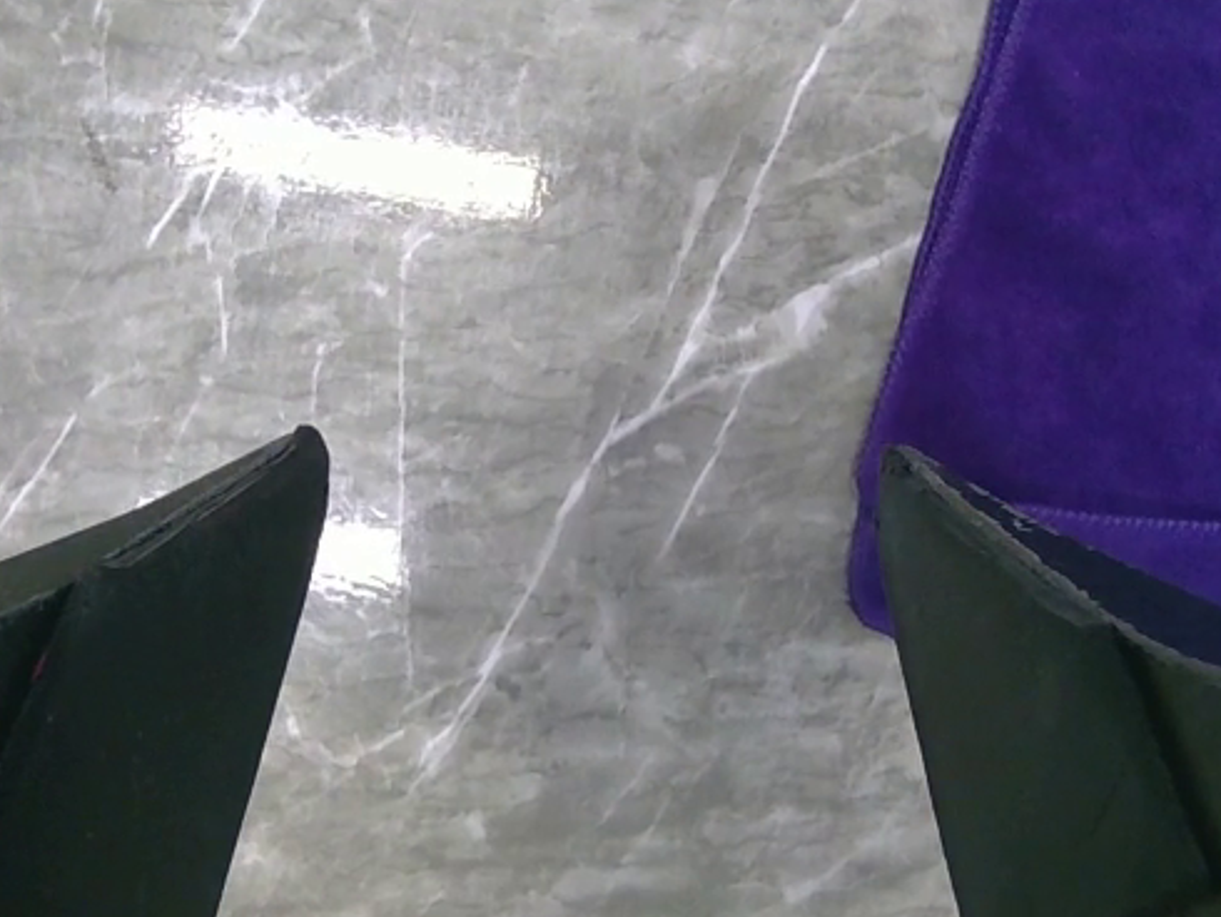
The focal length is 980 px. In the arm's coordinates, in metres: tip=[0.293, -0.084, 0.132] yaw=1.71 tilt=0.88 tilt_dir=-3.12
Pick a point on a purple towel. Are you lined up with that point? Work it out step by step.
Purple towel: pixel (1169, 340)
Where the gripper would land if lowered vertically: (552, 408)
Error right in the picture ~ 0.178 m
Error up in the picture ~ 0.022 m
Picture right, in the arm's axes = (cos(yaw), sin(yaw)) = (cos(1.71), sin(1.71)) = (-0.139, 0.990)
Picture up, in the arm's axes = (-sin(yaw), cos(yaw)) = (-0.990, -0.139)
Move = error right * picture right + error up * picture up = 0.178 * (-0.139, 0.990) + 0.022 * (-0.990, -0.139) = (-0.047, 0.173) m
Target = tip + move = (0.293, -0.084) + (-0.047, 0.173) = (0.246, 0.089) m
Distance to move = sqrt((-0.047)**2 + 0.173**2) = 0.179 m
Lined up (within 0.02 m)? 0.179 >= 0.02, so no
